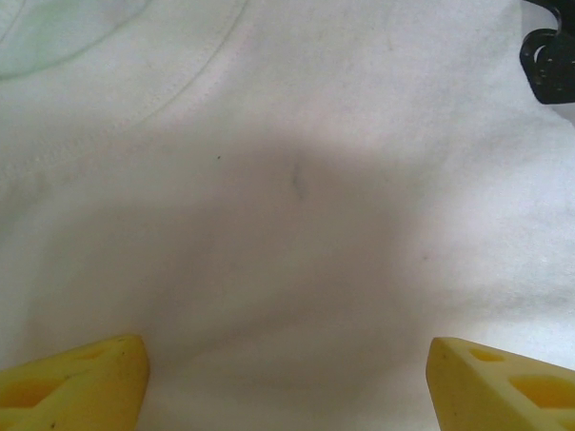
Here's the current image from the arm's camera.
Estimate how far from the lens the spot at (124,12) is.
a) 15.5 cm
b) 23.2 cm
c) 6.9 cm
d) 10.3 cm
d) 10.3 cm
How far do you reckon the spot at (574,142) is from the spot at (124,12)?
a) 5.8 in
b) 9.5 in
a) 5.8 in
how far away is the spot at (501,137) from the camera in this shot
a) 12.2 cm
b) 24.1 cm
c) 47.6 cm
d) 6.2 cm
a) 12.2 cm
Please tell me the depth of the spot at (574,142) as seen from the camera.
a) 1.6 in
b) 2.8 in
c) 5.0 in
c) 5.0 in
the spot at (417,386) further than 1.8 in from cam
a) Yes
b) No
a) Yes
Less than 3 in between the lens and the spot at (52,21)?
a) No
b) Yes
a) No
